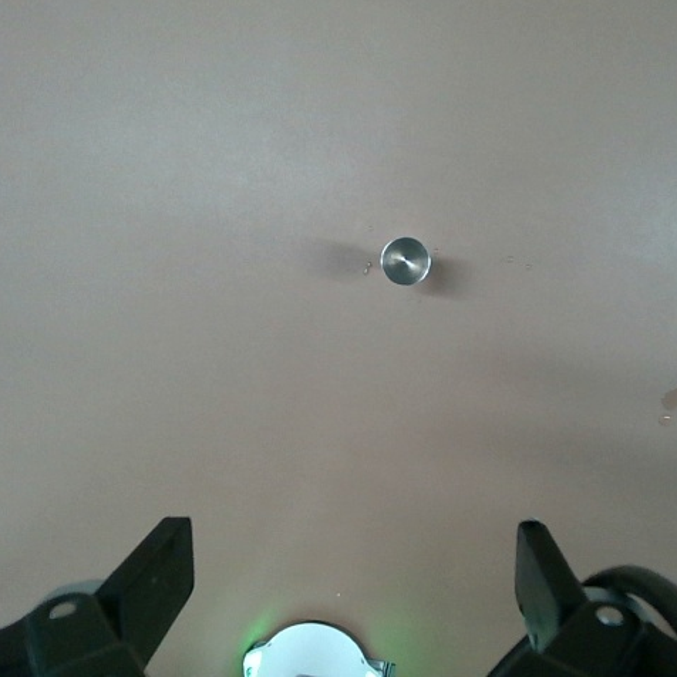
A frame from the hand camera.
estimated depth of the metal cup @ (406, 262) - 550 millimetres
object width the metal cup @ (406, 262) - 53 millimetres
